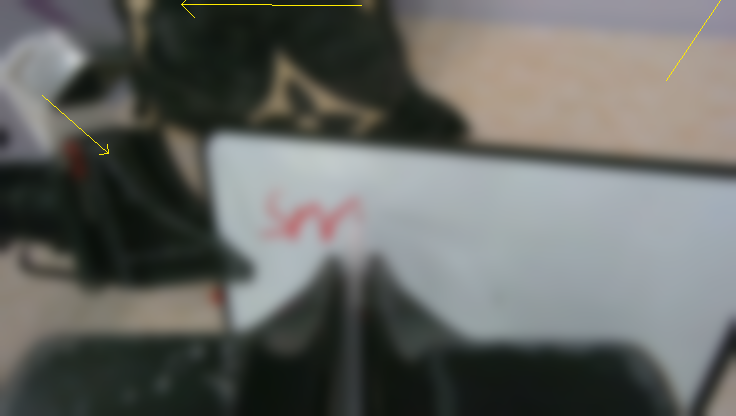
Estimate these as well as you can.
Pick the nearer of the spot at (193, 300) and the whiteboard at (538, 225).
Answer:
the whiteboard at (538, 225)
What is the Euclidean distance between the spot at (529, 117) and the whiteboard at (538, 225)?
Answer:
0.30 m
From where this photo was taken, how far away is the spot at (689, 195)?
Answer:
0.17 m
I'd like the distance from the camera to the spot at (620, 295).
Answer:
0.19 m
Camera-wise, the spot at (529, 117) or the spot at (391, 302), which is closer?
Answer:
the spot at (391, 302)
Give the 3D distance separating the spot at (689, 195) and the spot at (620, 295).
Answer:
0.06 m
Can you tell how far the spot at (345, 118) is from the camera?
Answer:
0.42 m
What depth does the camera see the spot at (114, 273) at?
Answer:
0.24 m
